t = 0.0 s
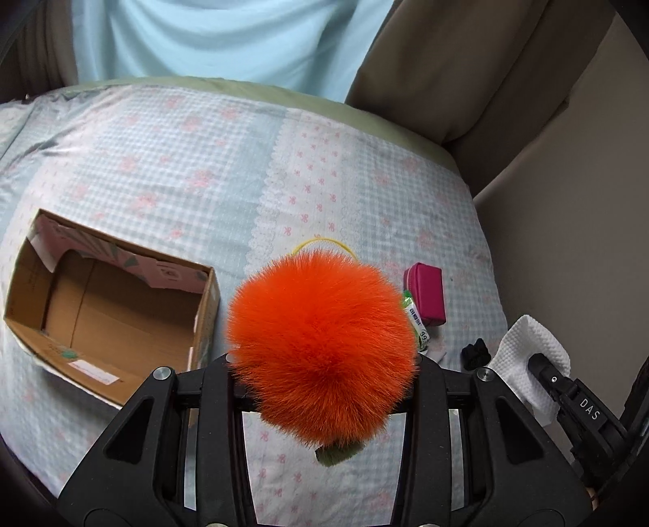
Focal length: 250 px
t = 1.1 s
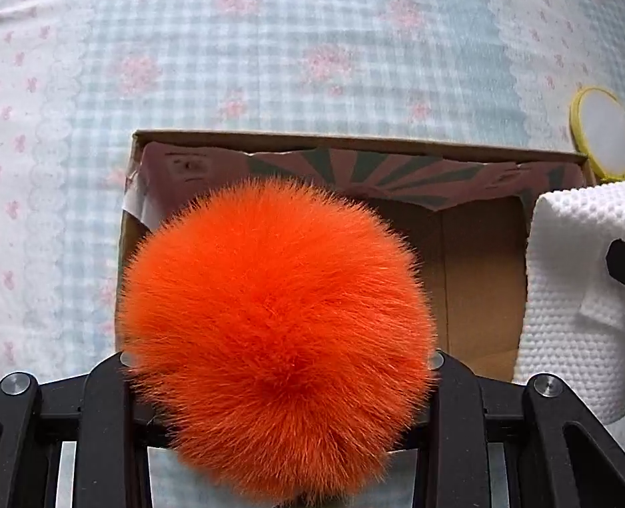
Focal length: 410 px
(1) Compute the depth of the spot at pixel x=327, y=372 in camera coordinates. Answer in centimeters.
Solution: The depth at the spot at pixel x=327, y=372 is 7.6 cm.
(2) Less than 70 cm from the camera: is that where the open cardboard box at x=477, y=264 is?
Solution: yes
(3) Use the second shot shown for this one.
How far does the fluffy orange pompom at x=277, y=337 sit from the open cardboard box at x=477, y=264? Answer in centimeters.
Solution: The Euclidean distance from the open cardboard box at x=477, y=264 to the fluffy orange pompom at x=277, y=337 measures 29.6 cm.
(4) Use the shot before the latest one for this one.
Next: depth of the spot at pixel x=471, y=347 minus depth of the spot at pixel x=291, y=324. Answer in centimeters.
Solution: With the spot at pixel x=291, y=324 set to zero depth, the spot at pixel x=471, y=347 sits at 29.3 cm.
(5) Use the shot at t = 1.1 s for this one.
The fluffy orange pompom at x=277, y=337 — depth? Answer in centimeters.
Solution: The estimated depth of the fluffy orange pompom at x=277, y=337 from the camera is 7.6 cm.
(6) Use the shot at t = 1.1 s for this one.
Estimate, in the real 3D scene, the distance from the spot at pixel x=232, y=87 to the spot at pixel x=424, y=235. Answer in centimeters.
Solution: A straight line from the spot at pixel x=232, y=87 to the spot at pixel x=424, y=235 would be 20.5 cm long.
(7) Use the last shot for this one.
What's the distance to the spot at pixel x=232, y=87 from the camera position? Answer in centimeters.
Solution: The spot at pixel x=232, y=87 is at a depth of 32.4 cm.
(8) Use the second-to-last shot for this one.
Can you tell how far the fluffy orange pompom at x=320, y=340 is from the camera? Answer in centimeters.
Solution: In camera coordinates, the fluffy orange pompom at x=320, y=340 has a depth of 7.2 cm.
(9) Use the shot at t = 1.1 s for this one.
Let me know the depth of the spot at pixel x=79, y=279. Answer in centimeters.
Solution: The camera is separated from the spot at pixel x=79, y=279 by 29.0 cm.
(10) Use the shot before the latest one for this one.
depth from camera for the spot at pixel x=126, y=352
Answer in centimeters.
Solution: Looking through the camera, the spot at pixel x=126, y=352 is about 23.5 cm away.
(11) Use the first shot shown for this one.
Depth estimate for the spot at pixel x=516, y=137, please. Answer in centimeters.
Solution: From where the picture was taken, the spot at pixel x=516, y=137 is about 56.4 cm away.
